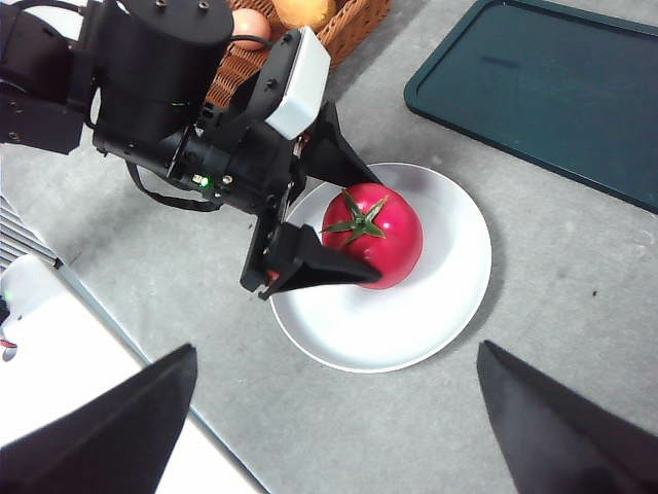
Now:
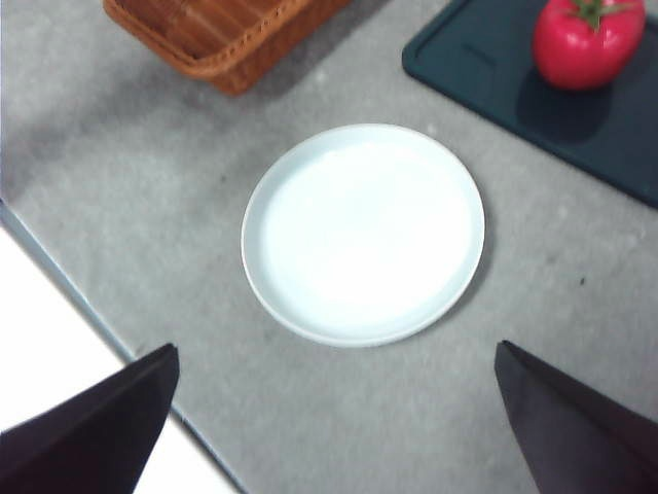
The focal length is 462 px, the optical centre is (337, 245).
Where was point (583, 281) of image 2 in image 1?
[595, 293]
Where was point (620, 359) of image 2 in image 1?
[637, 368]
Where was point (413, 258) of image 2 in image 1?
[428, 284]
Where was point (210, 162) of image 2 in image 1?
[238, 211]
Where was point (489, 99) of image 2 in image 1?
[489, 125]
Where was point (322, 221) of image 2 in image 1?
hidden
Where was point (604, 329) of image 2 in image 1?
[618, 339]
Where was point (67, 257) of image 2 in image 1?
[121, 310]
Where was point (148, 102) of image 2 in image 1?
hidden
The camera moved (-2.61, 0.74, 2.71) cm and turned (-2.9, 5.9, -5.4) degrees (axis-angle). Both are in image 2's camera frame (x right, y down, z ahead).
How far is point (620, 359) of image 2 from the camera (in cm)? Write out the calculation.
Match in image 1: (637, 368)
Lens distortion: small
Corrected for the turn = (637, 368) rotated by (2.9, -5.9, 5.4) degrees = (560, 361)
Shift in x = 560 - 620 = -60 px
Pixels from centre = 560 - 337 = 223 px
Depth = (focal length · move right - pixels from centre · move ahead) / shift = (462 · (-2.61) - 223 · 2.71) / (-60) = (-1205.82 - 604.33) / (-60) = -1810.15 / (-60) = 30.2 cm
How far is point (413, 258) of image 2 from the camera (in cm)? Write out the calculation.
Match in image 1: (428, 284)
Lens distortion: small
Corrected for the turn = (428, 284) rotated by (2.9, -5.9, 5.4) degrees = (376, 266)
Shift in x = 376 - 413 = -37 px
Pixels from centre = 376 - 337 = 39 px
Depth = (focal length · move right - pixels from centre · move ahead) / shift = (462 · (-2.61) - 39 · 2.71) / (-37) = (-1205.82 - 105.69) / (-37) = -1311.51 / (-37) = 35.4 cm
